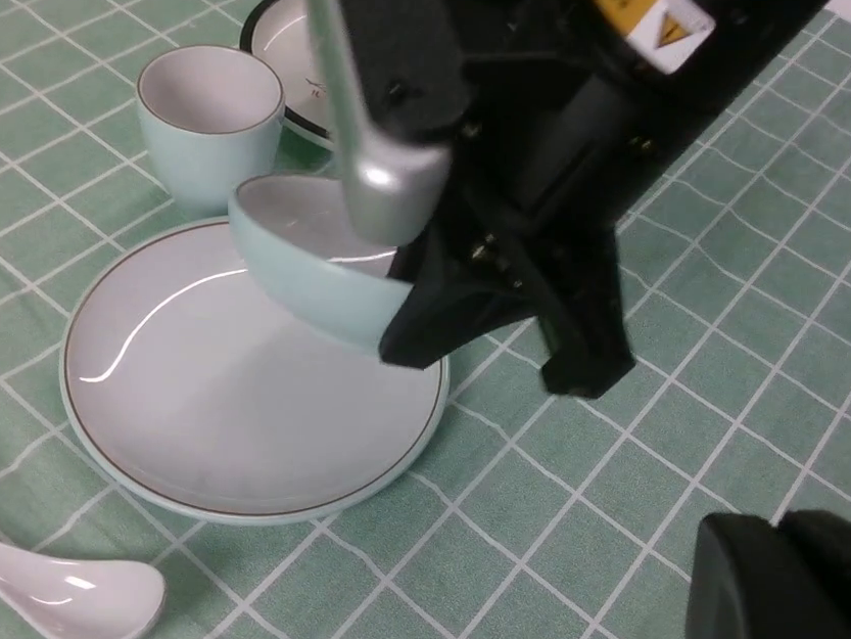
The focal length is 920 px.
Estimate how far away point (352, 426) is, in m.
0.433
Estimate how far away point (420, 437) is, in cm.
42.4
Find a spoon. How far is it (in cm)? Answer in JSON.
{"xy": [87, 600], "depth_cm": 36.8}
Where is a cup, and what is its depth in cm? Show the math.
Location: (209, 92)
Edges: (144, 139), (282, 119)
Apparent span = sqrt((282 - 144)^2 + (139 - 119)^2) = 139 px
Actual span: about 7.0 cm
Depth = focal length * actual span / apparent span = 920 * 7.0 / 139 = 46.3 cm
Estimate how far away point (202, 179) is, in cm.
47.9
